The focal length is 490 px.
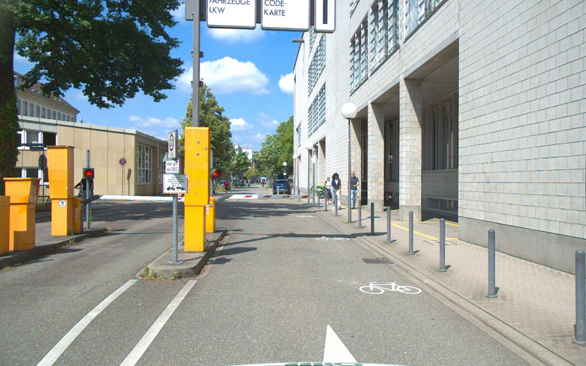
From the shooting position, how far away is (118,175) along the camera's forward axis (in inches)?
1460

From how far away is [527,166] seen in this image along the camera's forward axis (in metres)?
9.04

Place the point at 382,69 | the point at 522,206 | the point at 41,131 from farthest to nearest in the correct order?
1. the point at 41,131
2. the point at 382,69
3. the point at 522,206

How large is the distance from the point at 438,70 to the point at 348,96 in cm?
1270

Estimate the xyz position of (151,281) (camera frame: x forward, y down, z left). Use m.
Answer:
(7.16, 1.41, 2.13)

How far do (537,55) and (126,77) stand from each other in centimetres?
2018

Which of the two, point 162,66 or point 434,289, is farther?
point 162,66

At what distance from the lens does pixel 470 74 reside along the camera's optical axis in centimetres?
1159

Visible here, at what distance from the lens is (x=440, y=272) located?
8083 millimetres

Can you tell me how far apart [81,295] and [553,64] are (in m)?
8.00

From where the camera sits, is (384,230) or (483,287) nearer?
(483,287)

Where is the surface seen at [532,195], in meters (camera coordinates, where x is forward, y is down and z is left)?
(8.90, 0.27, -4.24)

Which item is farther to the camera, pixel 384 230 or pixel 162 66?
pixel 162 66

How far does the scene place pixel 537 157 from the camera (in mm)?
8745

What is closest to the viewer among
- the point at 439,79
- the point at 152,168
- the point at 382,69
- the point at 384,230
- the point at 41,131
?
the point at 384,230

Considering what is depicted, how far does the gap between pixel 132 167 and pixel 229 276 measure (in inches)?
1245

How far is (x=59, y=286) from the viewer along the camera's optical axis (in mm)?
6849

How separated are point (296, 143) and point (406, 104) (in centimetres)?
5946

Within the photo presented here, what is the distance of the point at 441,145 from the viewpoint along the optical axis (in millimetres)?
20935

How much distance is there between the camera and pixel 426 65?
595 inches

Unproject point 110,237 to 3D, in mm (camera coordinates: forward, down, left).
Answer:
(12813, 1414, 4861)

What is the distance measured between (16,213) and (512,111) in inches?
381

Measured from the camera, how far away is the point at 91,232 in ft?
42.3
